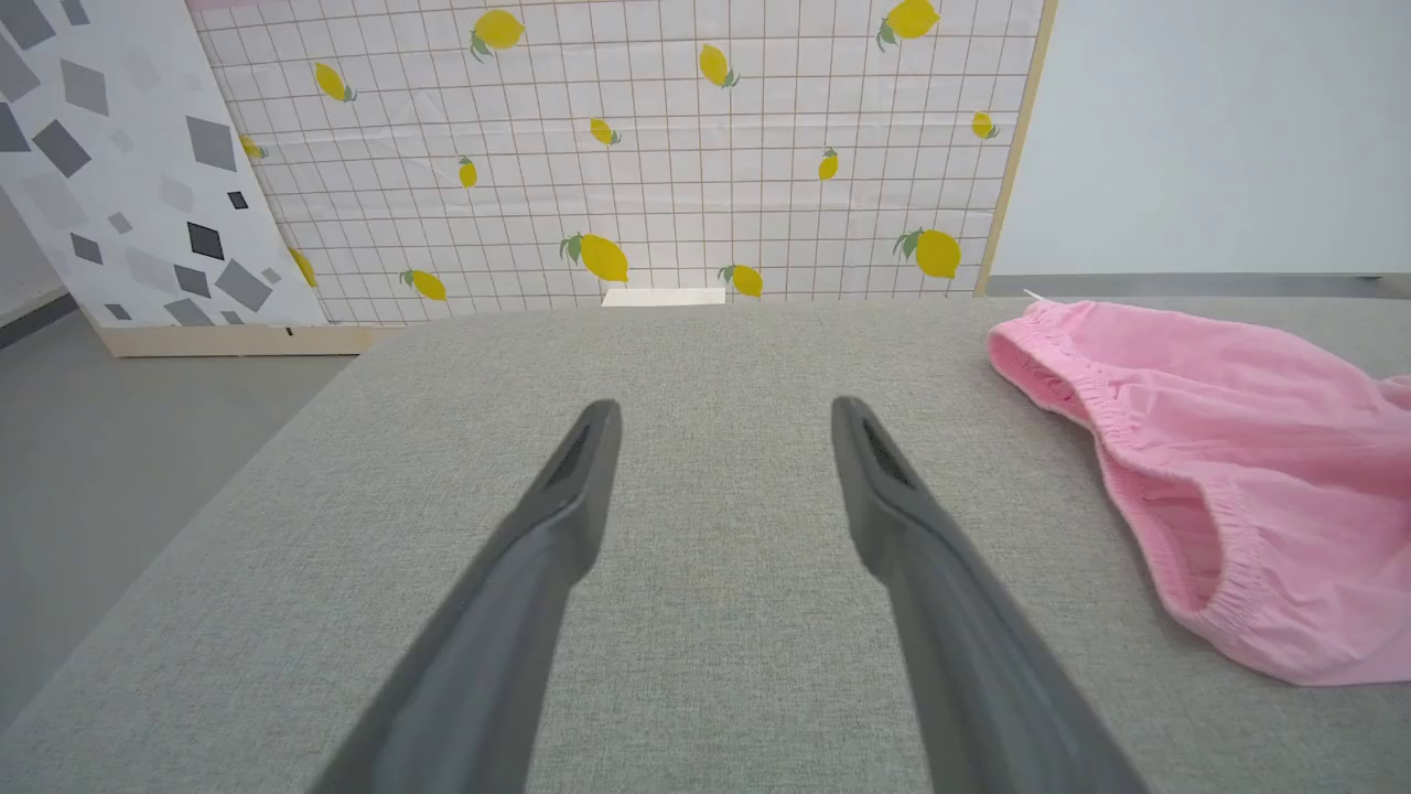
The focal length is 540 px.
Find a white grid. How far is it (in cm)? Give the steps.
Position in the image: (708, 196)
Edge pixels: (258, 162), (1004, 162)
Apparent size = 1004 - 258 = 746 px
Physical size ≈ 123.5 cm
Depth = focal length * physical size / apparent size = 540 * 123.5 / 746 = 89.4 cm
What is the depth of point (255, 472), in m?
0.33
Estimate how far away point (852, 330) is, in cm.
42.0
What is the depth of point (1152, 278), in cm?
114.0
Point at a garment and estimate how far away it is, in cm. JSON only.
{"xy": [1251, 433], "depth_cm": 25.0}
